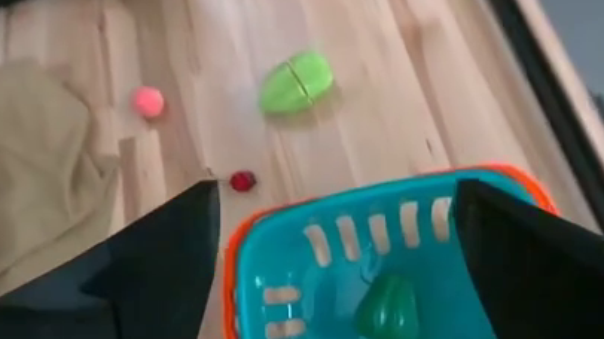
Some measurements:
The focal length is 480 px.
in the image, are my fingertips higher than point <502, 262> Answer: Yes.
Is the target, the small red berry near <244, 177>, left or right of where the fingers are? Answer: Left, I think.
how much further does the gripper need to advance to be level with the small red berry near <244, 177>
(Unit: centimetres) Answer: 31 centimetres forward.
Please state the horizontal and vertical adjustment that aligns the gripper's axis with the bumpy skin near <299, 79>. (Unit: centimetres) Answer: Go 1 centimetre left and 7 centimetres down.
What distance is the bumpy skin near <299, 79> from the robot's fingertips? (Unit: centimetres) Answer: It's 34 centimetres.
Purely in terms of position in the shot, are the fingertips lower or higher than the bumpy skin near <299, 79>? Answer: In the shot, the fingertips appear lower than the bumpy skin near <299, 79>.
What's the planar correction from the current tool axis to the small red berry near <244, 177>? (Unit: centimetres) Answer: Go 6 centimetres left and 16 centimetres down.
